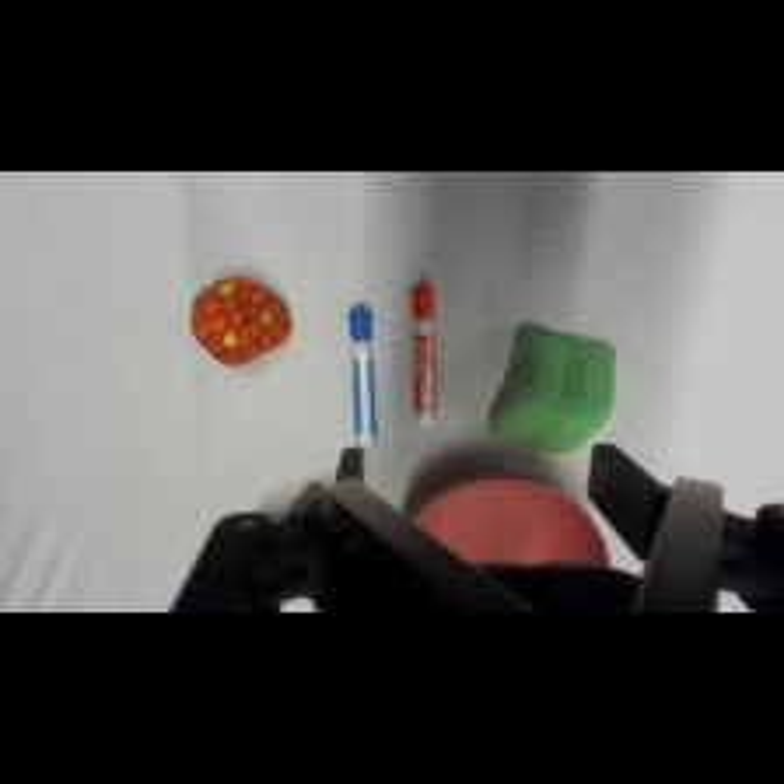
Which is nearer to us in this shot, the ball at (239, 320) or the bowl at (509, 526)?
The ball is closer to the camera.
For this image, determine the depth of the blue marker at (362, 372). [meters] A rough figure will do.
0.36 m, roughly.
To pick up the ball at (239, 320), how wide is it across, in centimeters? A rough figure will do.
Around 7 cm across.
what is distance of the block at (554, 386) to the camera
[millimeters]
About 326 mm.
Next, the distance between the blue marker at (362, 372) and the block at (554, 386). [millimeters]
Around 156 mm, point to point.
